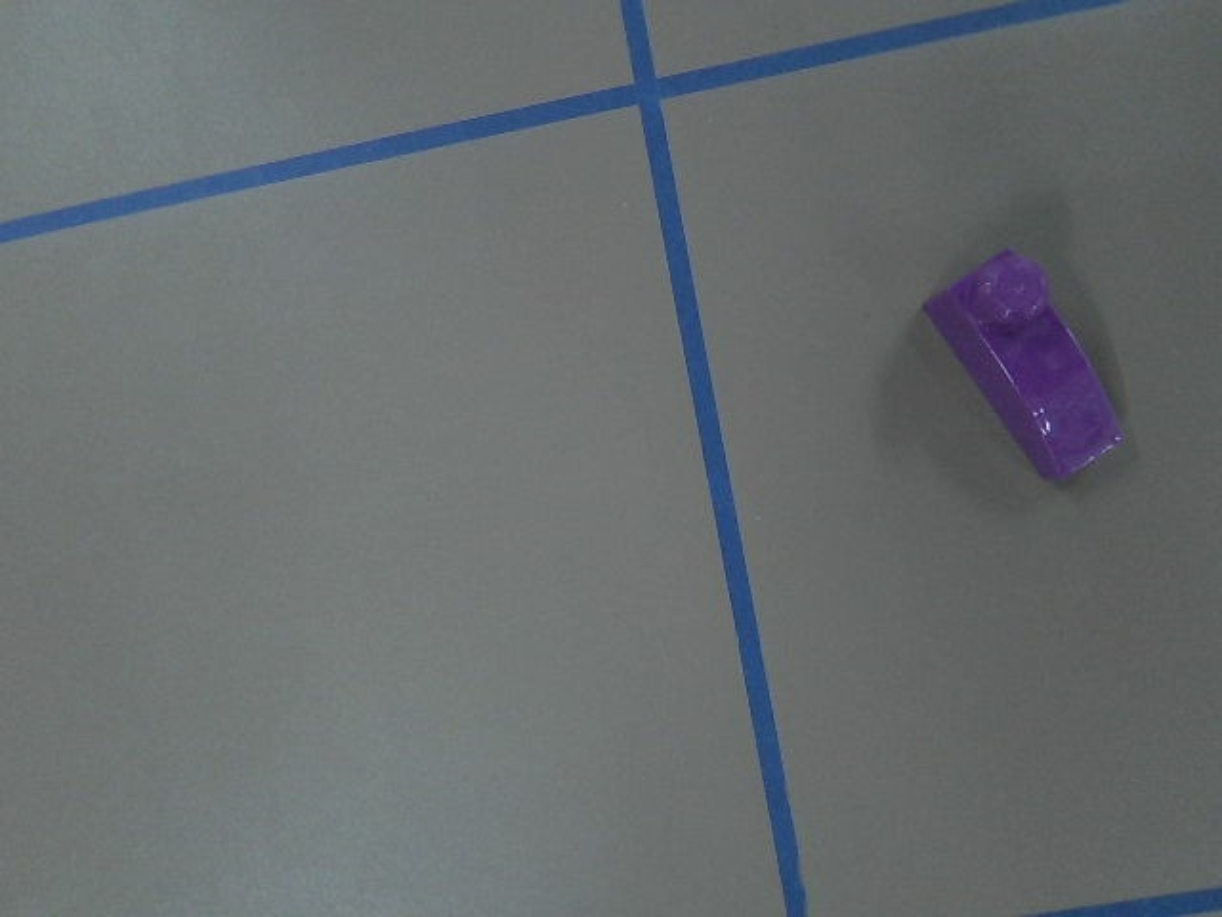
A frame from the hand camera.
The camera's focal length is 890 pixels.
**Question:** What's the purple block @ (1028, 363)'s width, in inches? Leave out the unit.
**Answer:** 1.7

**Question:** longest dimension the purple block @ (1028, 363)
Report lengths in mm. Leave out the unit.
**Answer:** 93

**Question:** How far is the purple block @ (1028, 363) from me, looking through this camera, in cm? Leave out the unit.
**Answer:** 35.6

